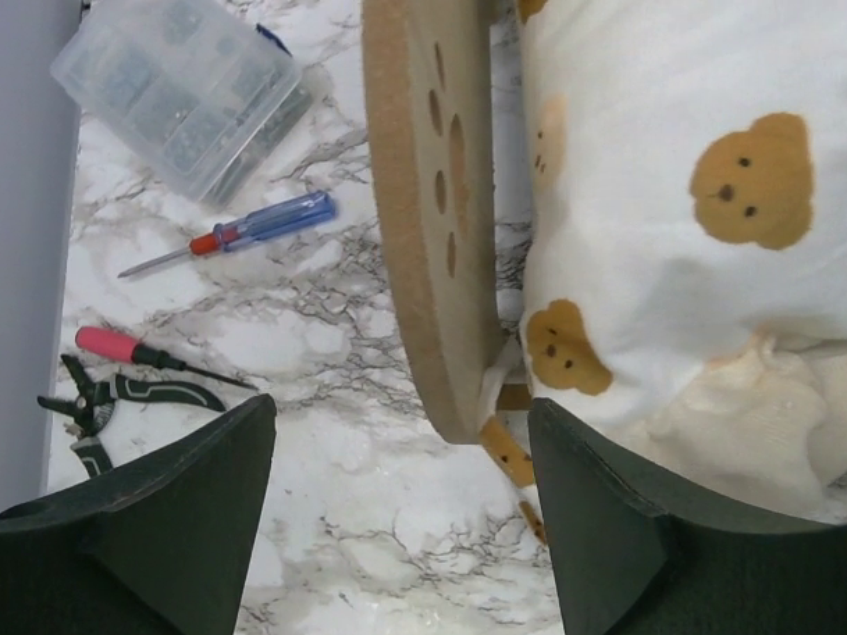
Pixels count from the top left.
the blue screwdriver at (255, 229) is the destination; in depth from the camera, the bear-print cushion at (672, 167) goes farther
direction to move the blue screwdriver at (255, 229) to reach the bear-print cushion at (672, 167), left or right: right
